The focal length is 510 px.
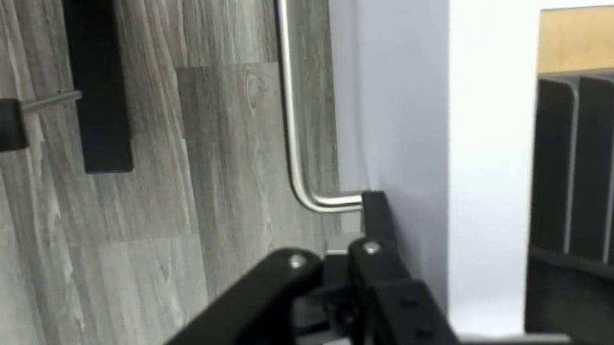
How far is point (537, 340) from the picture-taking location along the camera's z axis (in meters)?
0.09

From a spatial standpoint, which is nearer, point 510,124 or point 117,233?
point 510,124

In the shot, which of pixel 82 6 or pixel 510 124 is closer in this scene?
pixel 510 124

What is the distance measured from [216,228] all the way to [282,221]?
11.8 centimetres

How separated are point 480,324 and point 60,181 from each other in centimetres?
86.0

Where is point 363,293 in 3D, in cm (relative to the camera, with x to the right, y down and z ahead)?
(1.2, 2.6, 10.8)

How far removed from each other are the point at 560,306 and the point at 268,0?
80.5 cm

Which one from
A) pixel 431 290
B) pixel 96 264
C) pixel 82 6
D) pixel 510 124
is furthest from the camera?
pixel 96 264

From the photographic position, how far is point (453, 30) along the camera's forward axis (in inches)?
3.71

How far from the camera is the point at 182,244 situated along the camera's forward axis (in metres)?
0.90

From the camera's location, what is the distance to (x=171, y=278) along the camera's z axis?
0.91 m

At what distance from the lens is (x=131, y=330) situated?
3.044 ft

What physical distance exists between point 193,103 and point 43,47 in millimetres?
234

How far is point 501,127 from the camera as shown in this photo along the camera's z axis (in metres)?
0.10

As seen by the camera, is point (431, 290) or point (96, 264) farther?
point (96, 264)

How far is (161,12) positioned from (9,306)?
56.3cm

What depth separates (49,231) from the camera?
2.855ft

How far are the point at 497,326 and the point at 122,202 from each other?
83.4 cm

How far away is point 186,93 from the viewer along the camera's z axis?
0.84 m

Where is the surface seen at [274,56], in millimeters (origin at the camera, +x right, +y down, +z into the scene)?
(-53, -195, 850)

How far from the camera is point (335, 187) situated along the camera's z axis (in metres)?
0.92

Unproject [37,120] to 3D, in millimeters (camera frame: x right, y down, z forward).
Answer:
(-424, -82, 826)

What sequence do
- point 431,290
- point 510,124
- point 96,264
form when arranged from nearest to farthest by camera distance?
1. point 510,124
2. point 431,290
3. point 96,264
